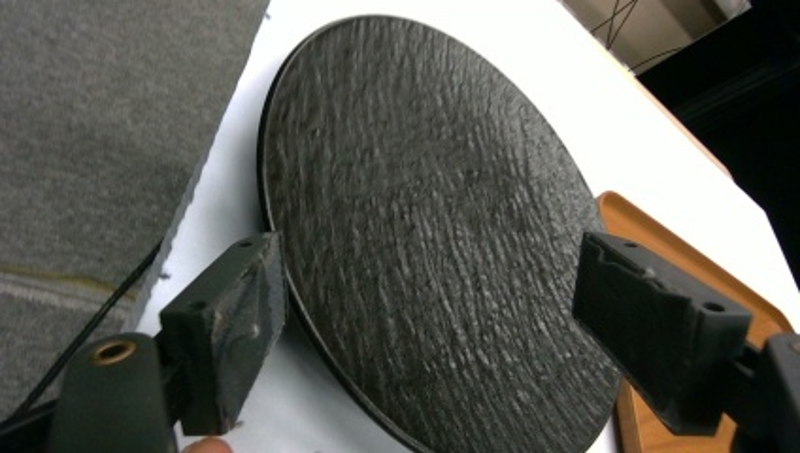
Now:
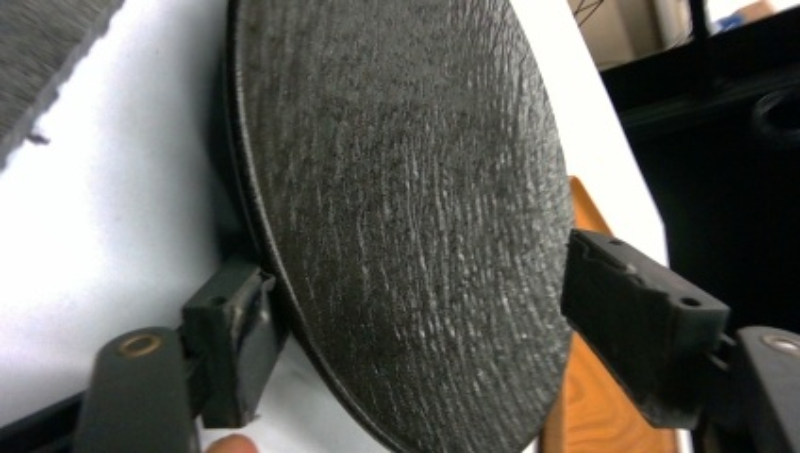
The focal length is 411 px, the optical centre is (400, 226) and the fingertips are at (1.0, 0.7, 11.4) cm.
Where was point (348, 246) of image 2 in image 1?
[372, 305]
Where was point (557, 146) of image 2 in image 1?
[576, 172]
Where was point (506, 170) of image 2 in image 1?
[524, 207]
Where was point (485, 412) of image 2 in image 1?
[528, 427]
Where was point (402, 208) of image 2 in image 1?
[420, 265]
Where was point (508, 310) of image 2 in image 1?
[547, 333]
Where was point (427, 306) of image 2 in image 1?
[456, 342]
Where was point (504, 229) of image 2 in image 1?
[531, 260]
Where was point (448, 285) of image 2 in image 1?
[476, 321]
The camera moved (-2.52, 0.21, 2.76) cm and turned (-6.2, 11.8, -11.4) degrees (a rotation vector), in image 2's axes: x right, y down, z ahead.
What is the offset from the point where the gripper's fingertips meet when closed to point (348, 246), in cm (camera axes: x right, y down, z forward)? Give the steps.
Same point in image 1: (372, 305)
Lens distortion: small
Without the rotation = (372, 305) rotated by (6.2, -11.8, 11.4) degrees = (275, 246)
Parallax in x = 275 - 348 = -73 px
Pixels from centre = 275 - 400 = -125 px
Depth = (focal length · move right - pixels from centre · move ahead) / parallax = (411 · (-2.52) - (-125) · 2.76) / (-73) = (-1035.72 - (-345)) / (-73) = -690.72 / (-73) = 9.5 cm
Right of the camera = (x - centre x) · depth / focal length = (348 - 400) · 9.5 / 411 = -1.2 cm
Down from the camera = (y - centre y) · depth / focal length = (246 - 226) · 9.5 / 411 = 0.5 cm
From the fingertips = (right, down, depth) - fingertips = (-1.2, 0.5, 9.5) - (1.0, 0.7, 11.4) = (-2.2, -0.2, -1.9) cm
If I closed now, would that point be between the fingertips? maybe
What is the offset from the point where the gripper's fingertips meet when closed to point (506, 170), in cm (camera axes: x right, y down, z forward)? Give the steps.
Same point in image 1: (524, 207)
Lens distortion: small
Without the rotation = (524, 207) rotated by (6.2, -11.8, 11.4) degrees = (443, 180)
Parallax in x = 443 - 506 = -63 px
Pixels from centre = 443 - 400 = 43 px
Depth = (focal length · move right - pixels from centre · move ahead) / parallax = (411 · (-2.52) - 43 · 2.76) / (-63) = (-1035.72 - 118.68) / (-63) = -1154.4 / (-63) = 18.3 cm
Right of the camera = (x - centre x) · depth / focal length = (506 - 400) · 18.3 / 411 = 4.7 cm
Down from the camera = (y - centre y) · depth / focal length = (170 - 226) · 18.3 / 411 = -2.5 cm
From the fingertips = (right, down, depth) - fingertips = (4.7, -2.5, 18.3) - (1.0, 0.7, 11.4) = (3.7, -3.2, 6.9) cm
If I closed now, would that point be between the fingertips? no
